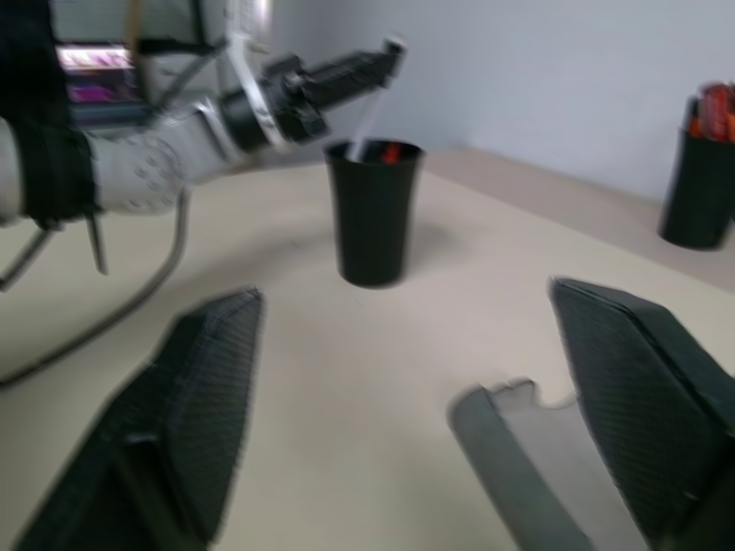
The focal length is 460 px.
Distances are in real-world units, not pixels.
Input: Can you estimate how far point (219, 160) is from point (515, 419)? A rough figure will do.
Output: 11 inches
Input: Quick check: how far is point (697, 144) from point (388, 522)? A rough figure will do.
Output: 19 inches
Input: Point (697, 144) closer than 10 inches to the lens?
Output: no
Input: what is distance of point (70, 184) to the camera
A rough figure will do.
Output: 11 inches
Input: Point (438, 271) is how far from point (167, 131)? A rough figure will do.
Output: 10 inches
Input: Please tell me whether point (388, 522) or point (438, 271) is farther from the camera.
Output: point (438, 271)
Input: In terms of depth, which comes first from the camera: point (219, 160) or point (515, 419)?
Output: point (515, 419)
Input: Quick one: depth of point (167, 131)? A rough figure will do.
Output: 13 inches
